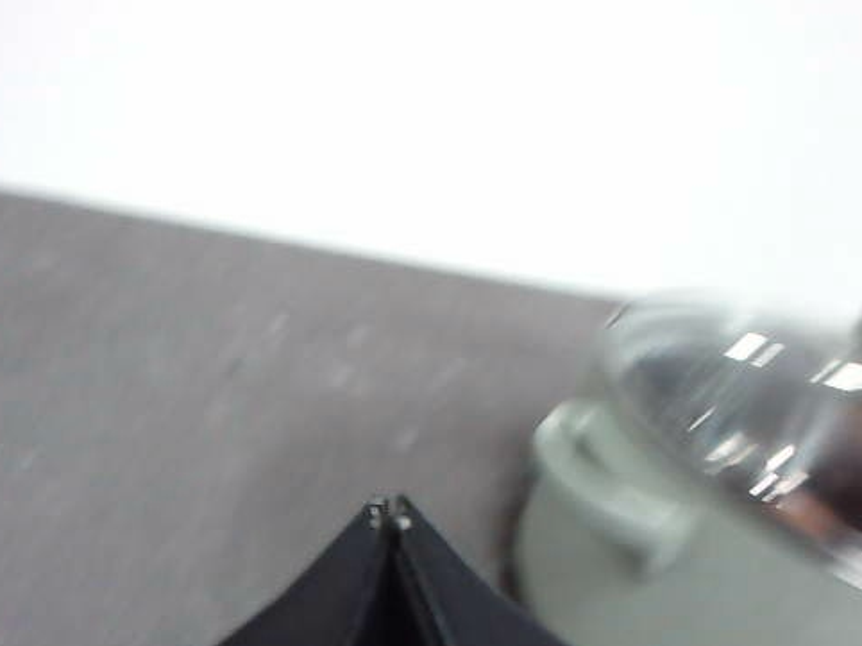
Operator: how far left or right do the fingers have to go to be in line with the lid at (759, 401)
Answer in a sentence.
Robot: To line the gripper up with the lid at (759, 401), it needs to move 8 in right.
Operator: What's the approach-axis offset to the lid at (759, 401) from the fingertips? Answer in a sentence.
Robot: Measured along the approach axis, the fingertips are short of the lid at (759, 401) by 11 in.
